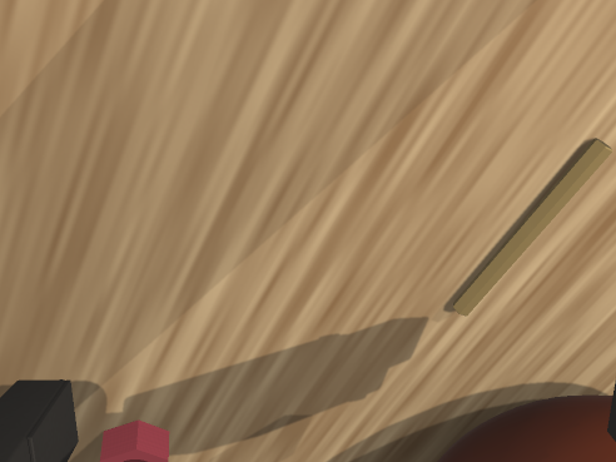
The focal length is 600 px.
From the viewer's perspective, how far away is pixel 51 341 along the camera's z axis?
0.514ft

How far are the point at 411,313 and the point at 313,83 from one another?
7.8 centimetres

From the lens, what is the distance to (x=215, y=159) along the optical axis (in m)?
0.13

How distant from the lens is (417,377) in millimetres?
191

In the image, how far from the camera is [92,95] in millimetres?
119

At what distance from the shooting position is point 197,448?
19.5cm

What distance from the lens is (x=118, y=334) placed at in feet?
0.52

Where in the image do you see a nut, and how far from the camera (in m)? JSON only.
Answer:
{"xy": [134, 446], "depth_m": 0.174}

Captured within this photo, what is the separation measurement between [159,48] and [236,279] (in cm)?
6.2

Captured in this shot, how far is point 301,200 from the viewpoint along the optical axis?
0.468ft

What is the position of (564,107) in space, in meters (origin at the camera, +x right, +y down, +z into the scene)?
(0.060, -0.029, 0.138)

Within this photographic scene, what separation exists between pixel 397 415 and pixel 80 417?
3.94 inches

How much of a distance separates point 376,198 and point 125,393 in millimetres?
92

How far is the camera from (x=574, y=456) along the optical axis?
159 mm

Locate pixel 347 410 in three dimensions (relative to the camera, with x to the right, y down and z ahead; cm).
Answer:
(1.3, 5.8, 19.5)
